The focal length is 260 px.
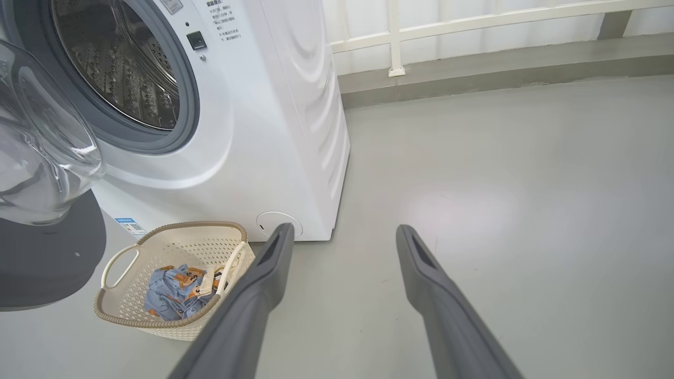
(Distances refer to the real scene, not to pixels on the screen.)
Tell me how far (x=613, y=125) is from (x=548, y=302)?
64.5 centimetres

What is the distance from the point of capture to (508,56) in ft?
3.48

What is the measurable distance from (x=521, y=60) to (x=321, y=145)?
965 millimetres

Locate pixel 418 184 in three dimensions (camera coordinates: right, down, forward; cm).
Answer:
(22.2, -1.2, 70.6)

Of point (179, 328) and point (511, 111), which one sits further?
point (511, 111)

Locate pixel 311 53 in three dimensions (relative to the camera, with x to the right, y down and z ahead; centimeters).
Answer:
(-5.0, -27.7, 53.2)

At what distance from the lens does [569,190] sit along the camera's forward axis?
1.910 feet

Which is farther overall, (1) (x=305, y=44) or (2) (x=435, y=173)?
(2) (x=435, y=173)

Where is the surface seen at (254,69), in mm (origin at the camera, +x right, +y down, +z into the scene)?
(-113, -163, 356)

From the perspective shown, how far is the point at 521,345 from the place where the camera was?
0.39 metres

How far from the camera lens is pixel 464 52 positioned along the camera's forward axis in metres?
1.18

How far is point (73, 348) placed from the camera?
1.824ft

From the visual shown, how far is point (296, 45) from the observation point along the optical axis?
0.45m

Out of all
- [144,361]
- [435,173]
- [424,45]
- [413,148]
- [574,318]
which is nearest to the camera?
[574,318]

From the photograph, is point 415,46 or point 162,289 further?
point 415,46

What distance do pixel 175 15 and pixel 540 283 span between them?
703mm

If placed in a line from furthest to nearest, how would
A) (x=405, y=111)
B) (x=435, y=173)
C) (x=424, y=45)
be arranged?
(x=424, y=45), (x=405, y=111), (x=435, y=173)

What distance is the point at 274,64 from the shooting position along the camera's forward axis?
1.220ft

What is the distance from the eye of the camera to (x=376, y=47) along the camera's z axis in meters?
1.14

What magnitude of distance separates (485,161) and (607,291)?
0.39 metres

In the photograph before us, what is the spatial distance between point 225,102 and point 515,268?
584 millimetres

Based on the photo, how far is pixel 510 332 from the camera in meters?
0.40

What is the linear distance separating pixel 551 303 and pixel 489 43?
1.15 meters
